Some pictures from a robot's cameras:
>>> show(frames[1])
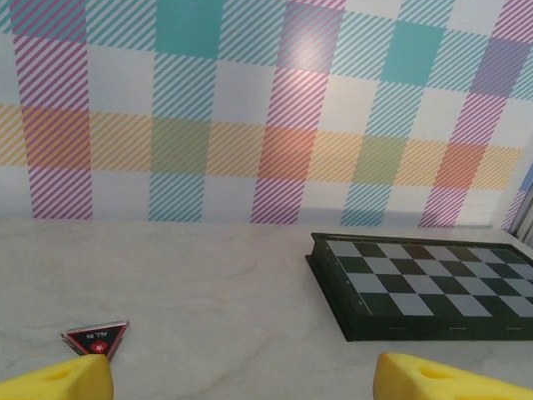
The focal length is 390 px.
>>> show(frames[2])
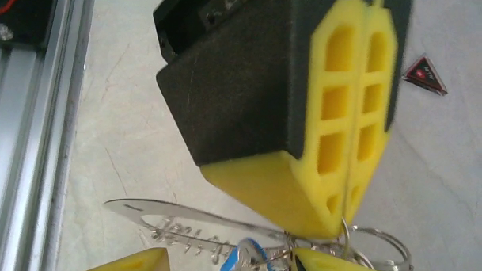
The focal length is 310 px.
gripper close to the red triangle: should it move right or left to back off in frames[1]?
right
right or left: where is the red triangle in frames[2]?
right
